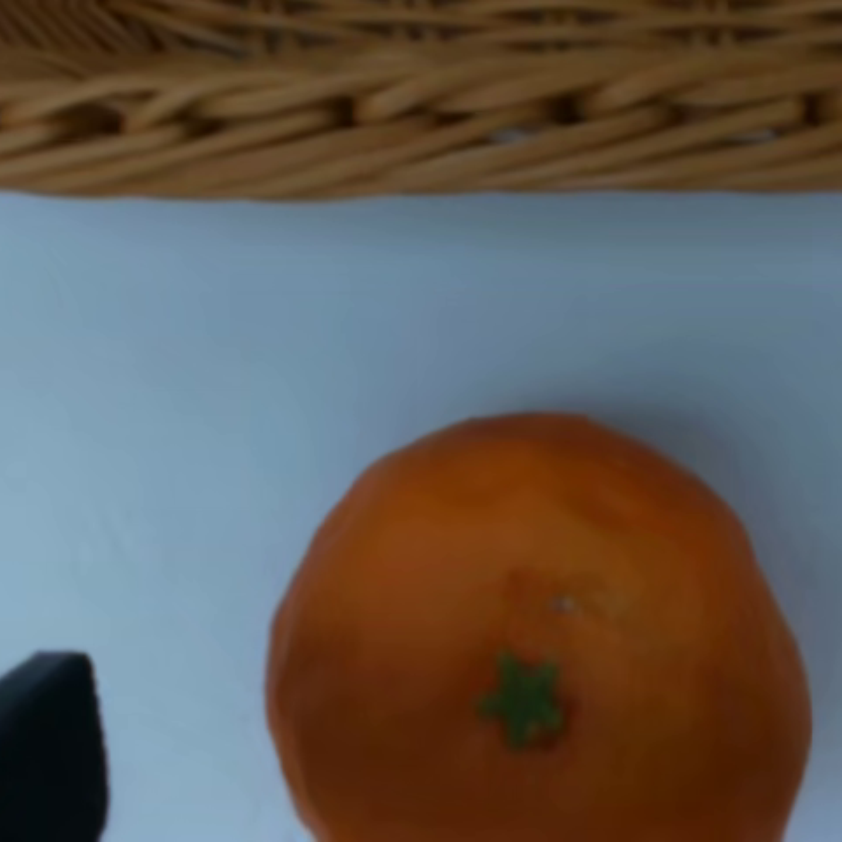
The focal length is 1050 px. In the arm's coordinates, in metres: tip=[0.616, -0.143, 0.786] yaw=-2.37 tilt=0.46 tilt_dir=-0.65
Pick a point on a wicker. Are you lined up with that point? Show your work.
Wicker: at (83, 97)
Going straight down, the gripper lands at: (517, 674)
Error right in the image ≈ -0.056 m
Error up in the image ≈ 0.076 m
Image right, in the arm's axes = (cos(yaw), sin(yaw)) = (cos(-2.37), sin(-2.37)) = (-0.717, -0.697)
Image up, in the arm's axes = (-sin(yaw), cos(yaw)) = (0.697, -0.717)
Move = error right · image right + error up · image up = -0.056 · (-0.717, -0.697) + 0.076 · (0.697, -0.717) = (0.093, -0.015) m
Goal = tip + move = (0.616, -0.143) + (0.093, -0.015) = (0.709, -0.158) m
Length of the move = √(0.093² + (-0.015)²) = 0.094 m
Lined up (within 0.02 m)? 0.094 ≥ 0.02, so no
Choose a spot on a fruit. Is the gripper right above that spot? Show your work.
Fruit: at (535, 644)
Going straight down, the gripper lands at: (517, 674)
Error right in the image ≈ 0.002 m
Error up in the image ≈ 0.004 m
Image right, in the arm's axes = (cos(yaw), sin(yaw)) = (cos(-2.37), sin(-2.37)) = (-0.717, -0.697)
Image up, in the arm's axes = (-sin(yaw), cos(yaw)) = (0.697, -0.717)
Move = error right · image right + error up · image up = 0.002 · (-0.717, -0.697) + 0.004 · (0.697, -0.717) = (0.001, -0.004) m
Goal = tip + move = (0.616, -0.143) + (0.001, -0.004) = (0.617, -0.147) m
Length of the move = √(0.001² + (-0.004)²) = 0.004 m
Lined up (within 0.02 m)? 0.004 < 0.02, so yes
